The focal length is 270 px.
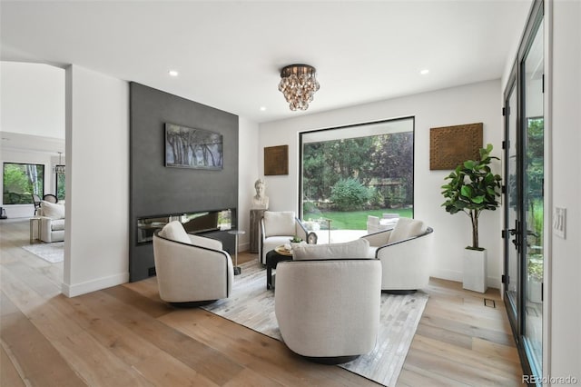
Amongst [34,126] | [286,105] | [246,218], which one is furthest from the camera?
[34,126]

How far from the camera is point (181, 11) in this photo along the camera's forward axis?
2.14 metres

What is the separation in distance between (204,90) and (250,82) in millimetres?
800

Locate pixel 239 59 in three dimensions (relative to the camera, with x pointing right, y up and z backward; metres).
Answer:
(-0.57, 1.49, -2.96)

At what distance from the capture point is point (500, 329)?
244 cm

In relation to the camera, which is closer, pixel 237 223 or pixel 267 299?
pixel 267 299

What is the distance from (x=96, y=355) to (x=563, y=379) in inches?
111

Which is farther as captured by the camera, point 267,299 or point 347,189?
point 347,189

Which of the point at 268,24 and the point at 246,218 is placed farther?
the point at 246,218

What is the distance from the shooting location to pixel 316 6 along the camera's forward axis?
208 cm

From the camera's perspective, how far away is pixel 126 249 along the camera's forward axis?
3680mm

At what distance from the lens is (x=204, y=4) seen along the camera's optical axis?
2.06 metres

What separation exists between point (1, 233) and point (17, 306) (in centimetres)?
653

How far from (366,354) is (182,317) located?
1789 millimetres

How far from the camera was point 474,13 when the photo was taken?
218cm

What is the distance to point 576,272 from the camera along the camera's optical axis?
3.11 ft

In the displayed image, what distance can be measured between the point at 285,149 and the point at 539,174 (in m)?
4.20

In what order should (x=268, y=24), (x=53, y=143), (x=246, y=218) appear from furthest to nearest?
(x=53, y=143) → (x=246, y=218) → (x=268, y=24)

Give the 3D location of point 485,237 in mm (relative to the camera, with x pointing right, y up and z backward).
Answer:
(2608, -590, -3562)

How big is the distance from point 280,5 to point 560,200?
2.14 meters

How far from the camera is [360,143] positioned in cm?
476

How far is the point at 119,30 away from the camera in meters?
2.41

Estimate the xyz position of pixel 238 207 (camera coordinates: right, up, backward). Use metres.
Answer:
(-1.06, -0.29, -5.40)
